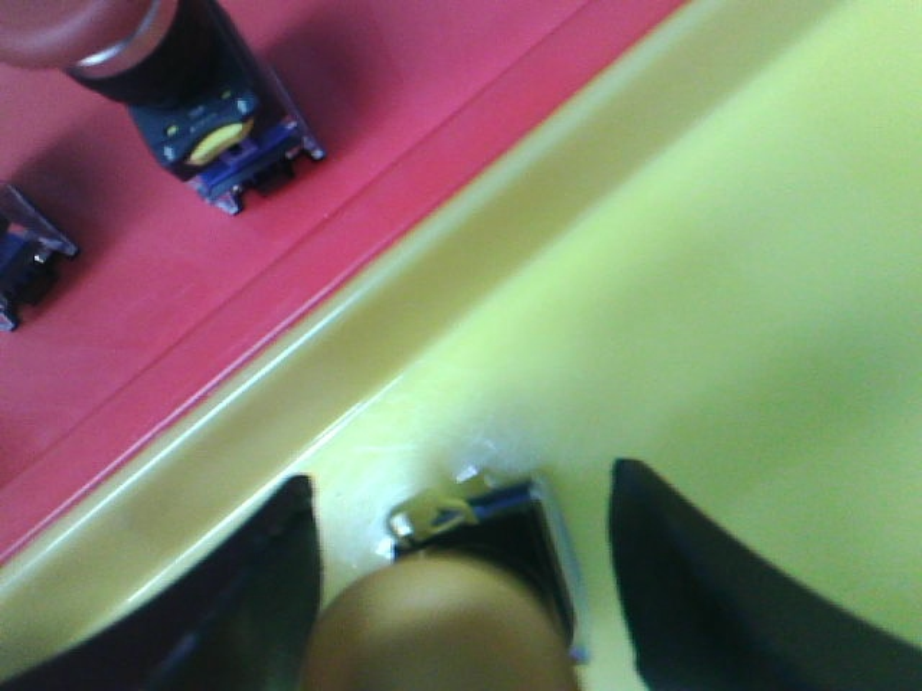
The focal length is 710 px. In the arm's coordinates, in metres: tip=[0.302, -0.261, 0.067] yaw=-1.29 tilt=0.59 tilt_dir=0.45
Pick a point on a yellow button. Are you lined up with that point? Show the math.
Yellow button: pixel (228, 136)
Where the gripper would land: (496, 514)
Offset right in the picture ≈ -0.052 m
Offset up in the picture ≈ 0.080 m
Picture right, in the arm's axes = (cos(yaw), sin(yaw)) = (cos(-1.29), sin(-1.29)) = (0.277, -0.961)
Picture up, in the arm's axes = (-sin(yaw), cos(yaw)) = (0.961, 0.277)
Move = offset right × picture right + offset up × picture up = -0.052 × (0.277, -0.961) + 0.080 × (0.961, 0.277) = (0.062, 0.072) m
Goal = tip + move = (0.302, -0.261) + (0.062, 0.072) = (0.364, -0.189) m
Distance to move = √(0.062² + 0.072²) = 0.095 m
Lined up (within 0.02 m)? 0.095 ≥ 0.02, so no
